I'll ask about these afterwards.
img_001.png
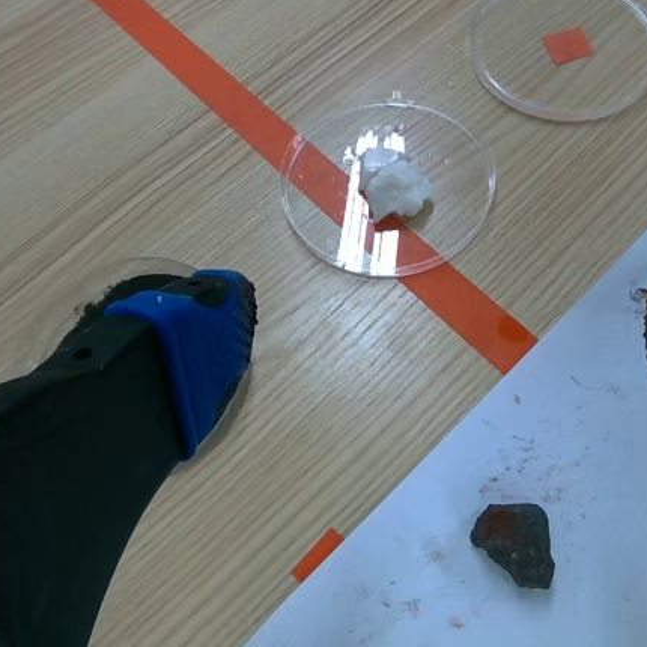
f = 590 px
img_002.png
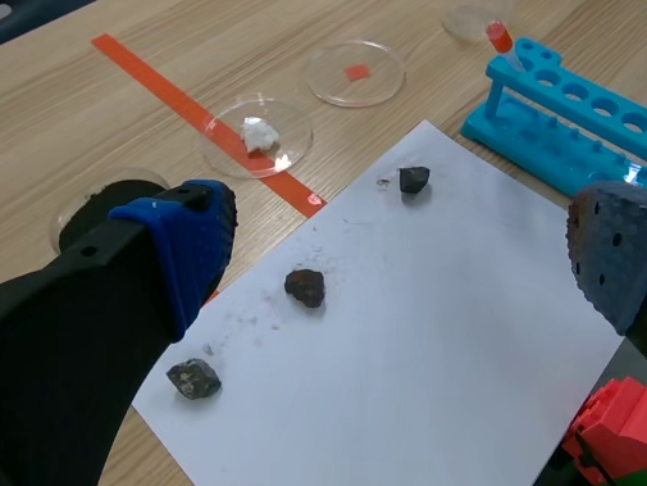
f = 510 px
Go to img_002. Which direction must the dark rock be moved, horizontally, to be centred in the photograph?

right

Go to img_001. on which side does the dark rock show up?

right

